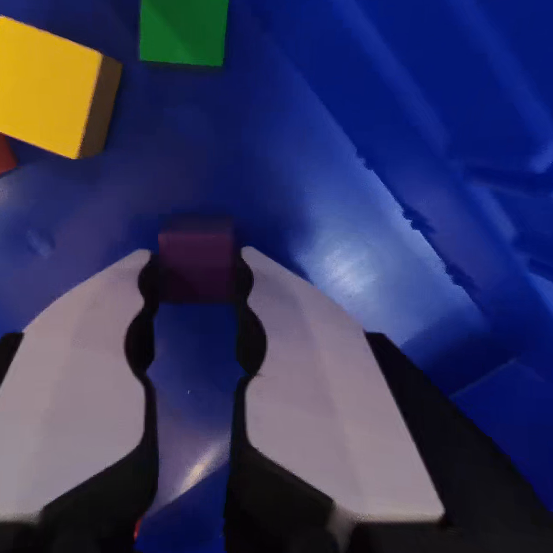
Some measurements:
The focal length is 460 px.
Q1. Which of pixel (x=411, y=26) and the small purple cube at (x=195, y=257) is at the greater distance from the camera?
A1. The small purple cube at (x=195, y=257)

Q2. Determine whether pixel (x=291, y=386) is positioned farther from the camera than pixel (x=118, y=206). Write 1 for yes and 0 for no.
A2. 0

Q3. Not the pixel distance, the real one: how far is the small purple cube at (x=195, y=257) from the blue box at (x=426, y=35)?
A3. Approximately 7.3 centimetres

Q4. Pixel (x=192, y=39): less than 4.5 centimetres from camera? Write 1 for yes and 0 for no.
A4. 0

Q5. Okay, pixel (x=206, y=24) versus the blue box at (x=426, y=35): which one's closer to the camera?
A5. The blue box at (x=426, y=35)

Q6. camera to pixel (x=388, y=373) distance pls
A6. Approximately 8.9 centimetres

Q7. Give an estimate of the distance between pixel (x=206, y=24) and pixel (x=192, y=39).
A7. Approximately 0.4 centimetres

